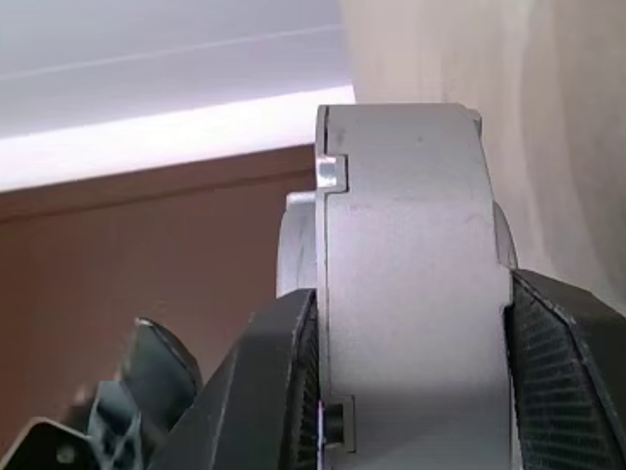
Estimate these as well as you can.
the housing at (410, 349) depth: 9 centimeters
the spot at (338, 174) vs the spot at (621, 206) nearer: the spot at (338, 174)
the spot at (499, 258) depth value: 9 centimeters
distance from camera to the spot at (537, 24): 17 centimeters
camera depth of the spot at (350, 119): 11 centimeters
